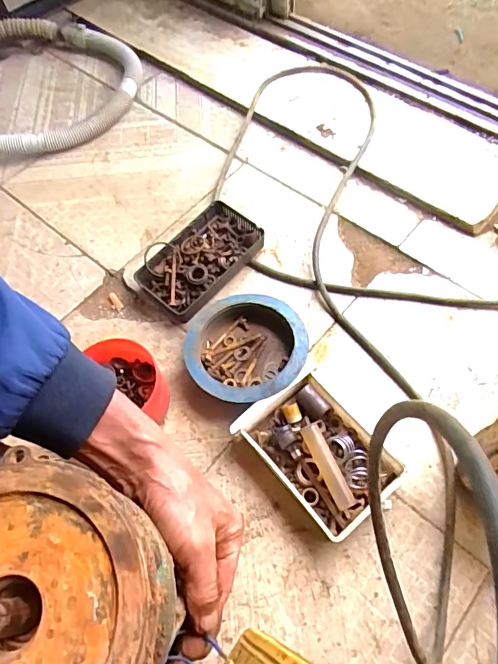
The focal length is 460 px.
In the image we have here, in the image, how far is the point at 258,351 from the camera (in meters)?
0.603

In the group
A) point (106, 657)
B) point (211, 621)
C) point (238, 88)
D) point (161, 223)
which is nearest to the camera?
point (106, 657)

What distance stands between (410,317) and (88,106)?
0.663 m

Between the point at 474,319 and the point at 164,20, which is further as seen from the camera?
the point at 164,20

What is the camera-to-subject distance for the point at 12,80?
2.814 feet

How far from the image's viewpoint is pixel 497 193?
2.352ft

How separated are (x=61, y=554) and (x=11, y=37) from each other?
0.964 metres

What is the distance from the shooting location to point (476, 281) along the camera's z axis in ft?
2.159

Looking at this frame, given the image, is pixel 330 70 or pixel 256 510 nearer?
pixel 256 510

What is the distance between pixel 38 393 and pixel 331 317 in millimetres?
426

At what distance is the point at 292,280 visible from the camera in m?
0.668

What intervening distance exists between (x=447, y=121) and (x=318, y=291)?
407mm

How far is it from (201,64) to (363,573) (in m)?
0.832

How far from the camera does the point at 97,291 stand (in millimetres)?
679

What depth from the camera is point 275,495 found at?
531 mm

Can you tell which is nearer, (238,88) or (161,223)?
(161,223)

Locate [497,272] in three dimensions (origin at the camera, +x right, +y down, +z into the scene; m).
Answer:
(0.360, -0.087, 0.667)

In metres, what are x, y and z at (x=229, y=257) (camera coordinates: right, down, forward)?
(-0.028, -0.107, 0.659)

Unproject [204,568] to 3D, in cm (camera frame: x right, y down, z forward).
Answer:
(-2.8, 15.2, 29.6)

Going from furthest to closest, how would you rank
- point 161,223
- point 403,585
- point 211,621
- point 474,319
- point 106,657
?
point 161,223 > point 474,319 > point 403,585 > point 211,621 > point 106,657

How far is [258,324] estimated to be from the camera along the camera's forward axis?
24.38 inches

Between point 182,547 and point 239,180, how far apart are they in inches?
23.50

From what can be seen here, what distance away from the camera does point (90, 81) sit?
0.839 meters
